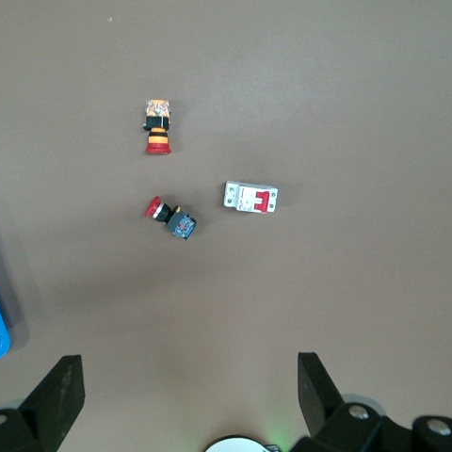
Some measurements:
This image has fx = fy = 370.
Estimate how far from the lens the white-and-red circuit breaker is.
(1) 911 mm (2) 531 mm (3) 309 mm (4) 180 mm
(2)

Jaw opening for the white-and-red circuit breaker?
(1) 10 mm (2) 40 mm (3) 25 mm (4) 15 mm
(2)

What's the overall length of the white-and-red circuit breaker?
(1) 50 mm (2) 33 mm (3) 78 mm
(3)

